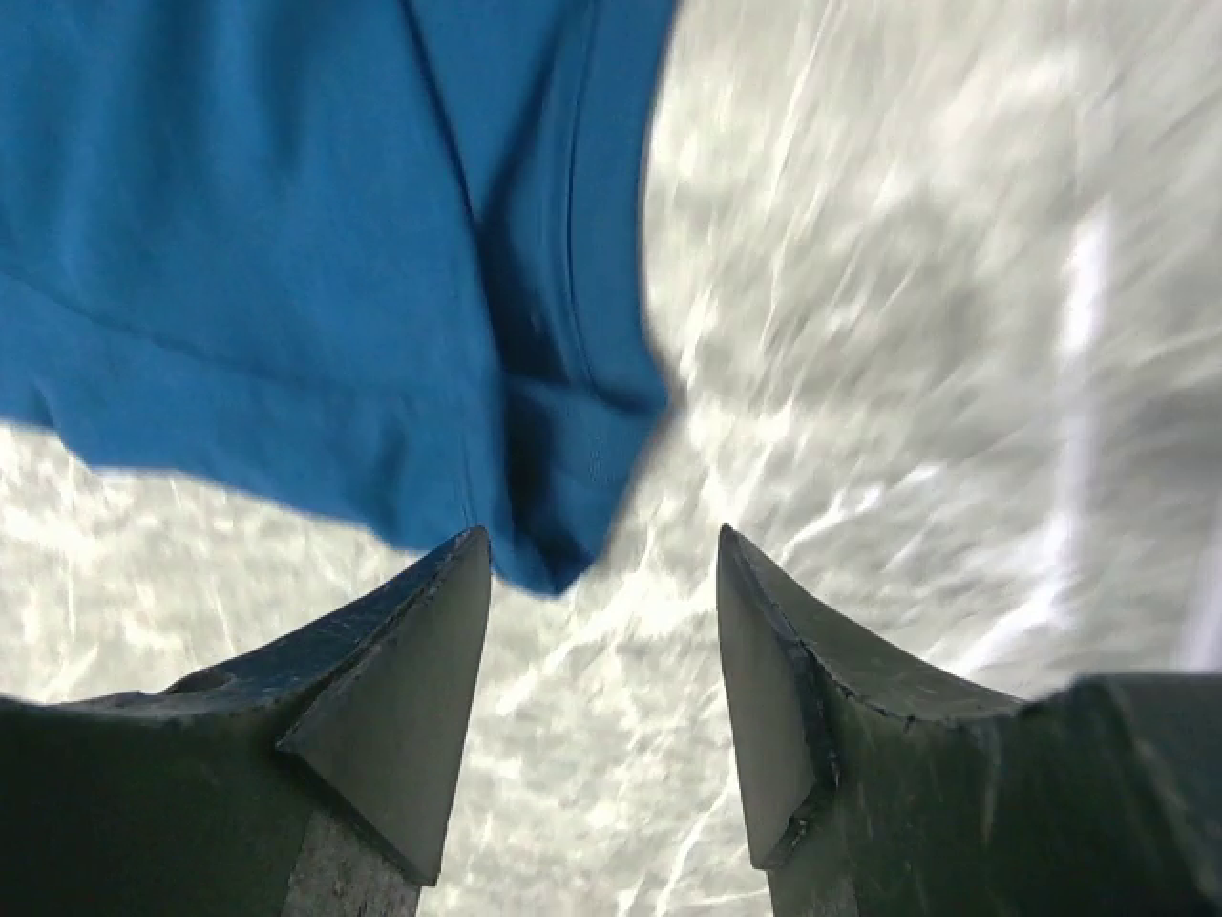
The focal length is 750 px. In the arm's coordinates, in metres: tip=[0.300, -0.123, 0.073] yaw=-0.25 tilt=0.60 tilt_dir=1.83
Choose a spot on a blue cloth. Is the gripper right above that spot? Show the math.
Blue cloth: pixel (319, 272)
Where the gripper would land: (685, 442)
Gap right in the picture ≈ -0.103 m
Gap up in the picture ≈ 0.044 m
Picture right, in the arm's axes = (cos(yaw), sin(yaw)) = (cos(-0.25), sin(-0.25)) = (0.969, -0.247)
Picture up, in the arm's axes = (-sin(yaw), cos(yaw)) = (0.247, 0.969)
Move = gap right × picture right + gap up × picture up = -0.103 × (0.969, -0.247) + 0.044 × (0.247, 0.969) = (-0.089, 0.068) m
Target = tip + move = (0.300, -0.123) + (-0.089, 0.068) = (0.211, -0.055) m
Distance to move = √((-0.089)² + 0.068²) = 0.112 m
Lined up (within 0.02 m)? 0.112 ≥ 0.02, so no
